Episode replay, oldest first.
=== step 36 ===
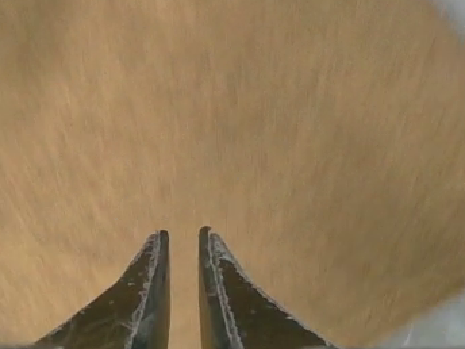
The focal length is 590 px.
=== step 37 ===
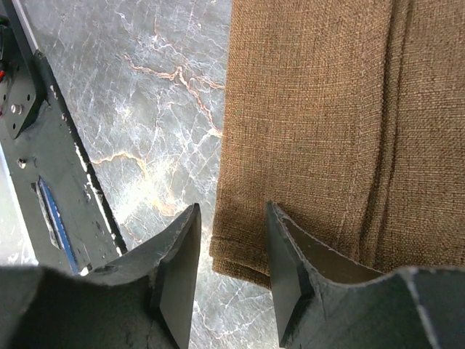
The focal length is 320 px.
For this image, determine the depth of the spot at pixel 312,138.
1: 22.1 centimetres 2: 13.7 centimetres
2
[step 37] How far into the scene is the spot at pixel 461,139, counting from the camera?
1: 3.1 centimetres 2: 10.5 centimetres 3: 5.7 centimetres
2
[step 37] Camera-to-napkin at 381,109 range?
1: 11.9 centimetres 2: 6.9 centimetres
1
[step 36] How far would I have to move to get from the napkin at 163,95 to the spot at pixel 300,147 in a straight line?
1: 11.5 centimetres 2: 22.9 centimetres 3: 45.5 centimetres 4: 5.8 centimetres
4
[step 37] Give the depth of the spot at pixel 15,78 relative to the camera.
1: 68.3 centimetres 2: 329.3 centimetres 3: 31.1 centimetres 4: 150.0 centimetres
3
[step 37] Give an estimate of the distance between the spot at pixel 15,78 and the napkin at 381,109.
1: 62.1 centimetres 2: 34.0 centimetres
2
